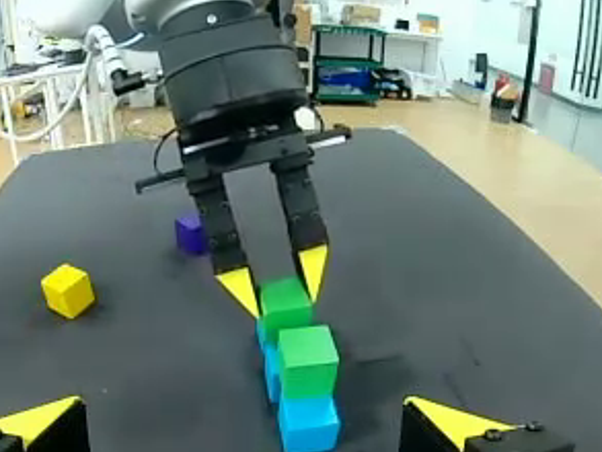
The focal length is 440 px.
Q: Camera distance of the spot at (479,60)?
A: 4.59 metres
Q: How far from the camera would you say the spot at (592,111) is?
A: 3.26 metres
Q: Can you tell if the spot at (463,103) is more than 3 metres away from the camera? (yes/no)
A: yes
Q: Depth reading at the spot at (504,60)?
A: 4.31 metres
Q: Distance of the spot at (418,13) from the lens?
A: 4.38 metres
